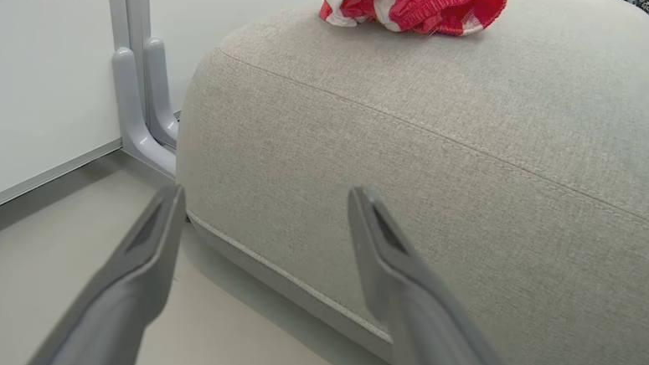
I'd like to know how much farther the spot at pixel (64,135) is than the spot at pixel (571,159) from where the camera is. Approx. 10.1 inches
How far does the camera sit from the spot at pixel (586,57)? Approx. 19.3 inches
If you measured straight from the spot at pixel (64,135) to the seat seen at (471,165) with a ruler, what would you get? Approx. 23.5 inches
